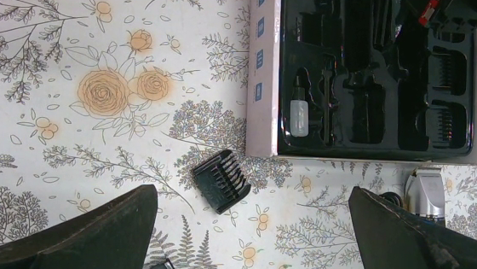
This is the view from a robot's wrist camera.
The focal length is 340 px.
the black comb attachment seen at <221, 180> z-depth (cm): 31.0
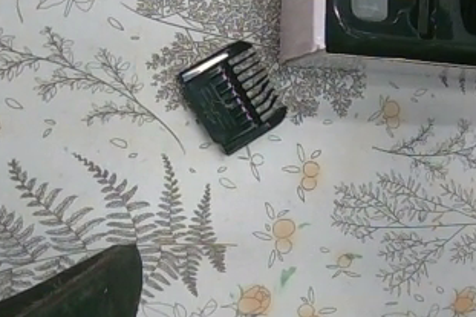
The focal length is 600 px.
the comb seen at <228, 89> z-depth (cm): 31.1
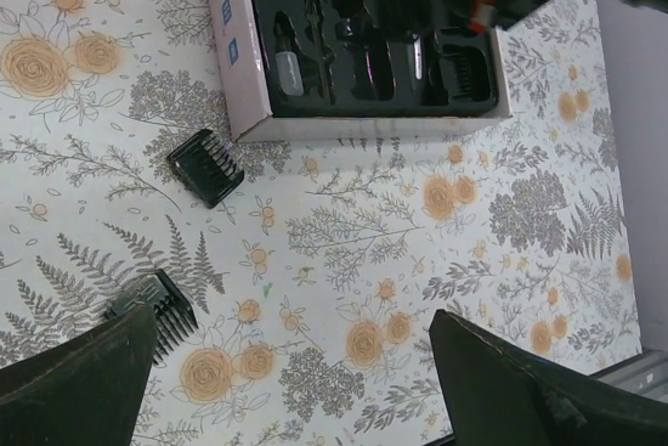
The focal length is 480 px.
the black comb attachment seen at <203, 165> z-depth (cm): 35.1
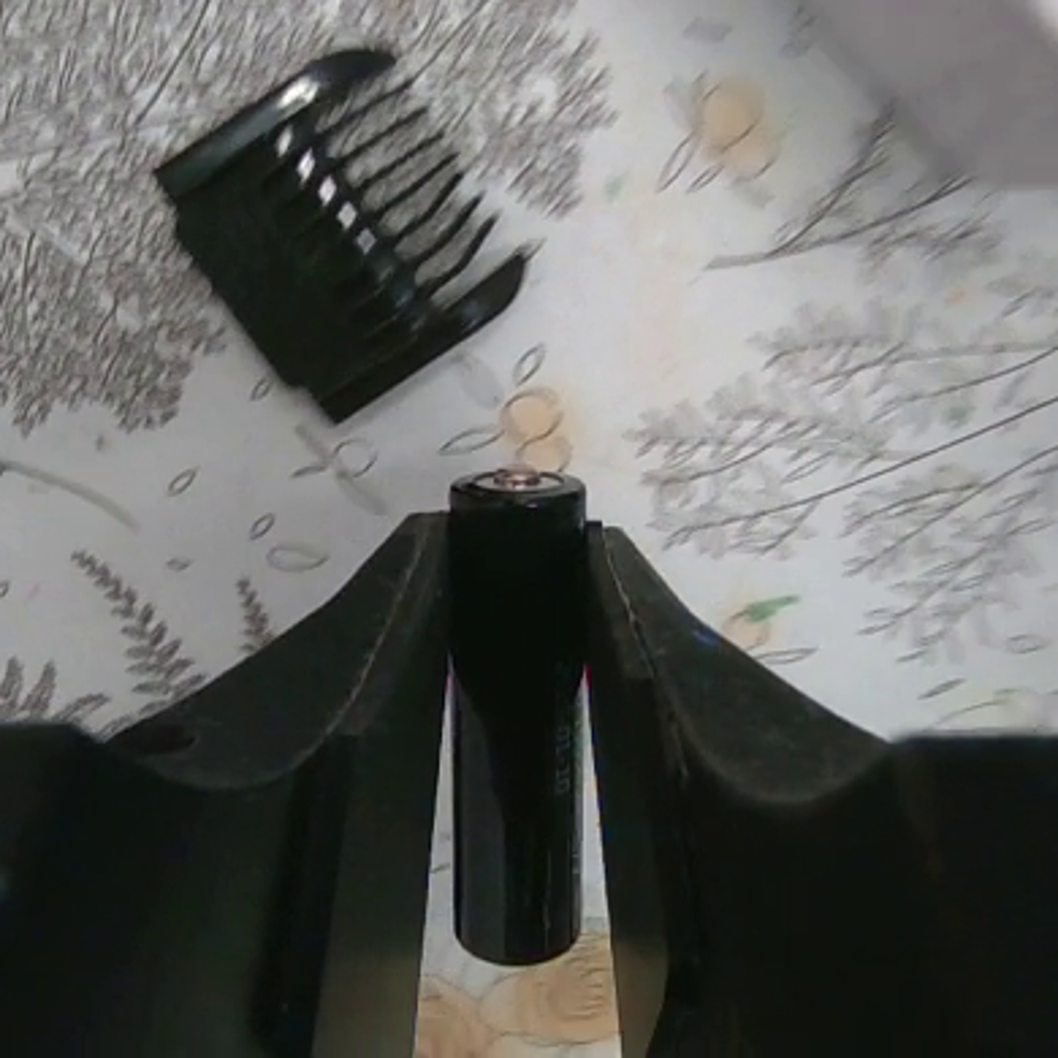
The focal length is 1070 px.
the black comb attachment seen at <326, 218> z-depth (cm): 16.8
